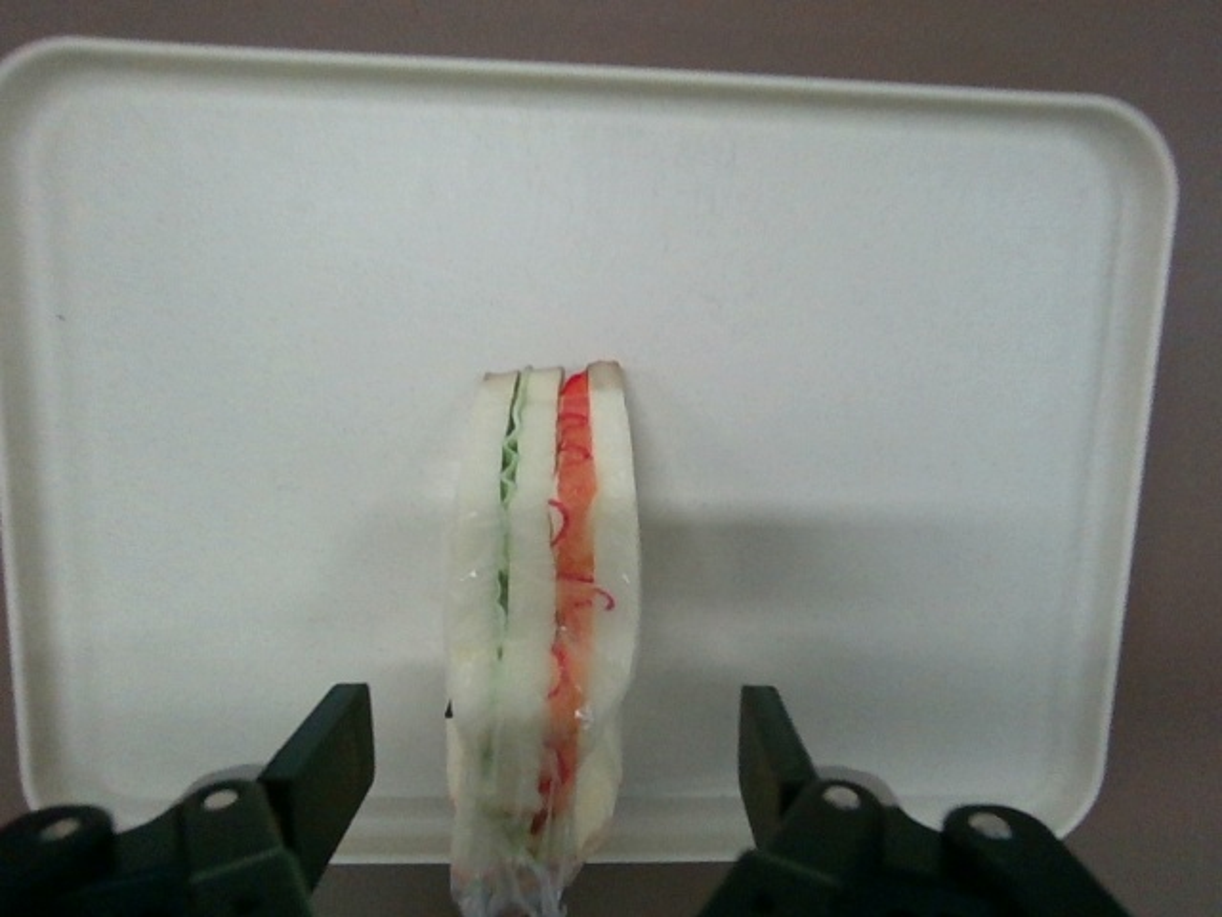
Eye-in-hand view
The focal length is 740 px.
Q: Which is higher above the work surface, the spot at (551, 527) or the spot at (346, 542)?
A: The spot at (551, 527)
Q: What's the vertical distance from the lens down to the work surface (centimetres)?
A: ~24.6 cm
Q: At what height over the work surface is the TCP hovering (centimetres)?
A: ~9.1 cm
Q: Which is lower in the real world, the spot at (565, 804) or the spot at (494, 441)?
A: The spot at (494, 441)
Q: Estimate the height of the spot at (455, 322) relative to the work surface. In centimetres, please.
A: ~0.0 cm
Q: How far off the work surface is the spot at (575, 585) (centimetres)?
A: ~6.5 cm
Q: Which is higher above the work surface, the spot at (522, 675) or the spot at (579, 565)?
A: The spot at (522, 675)
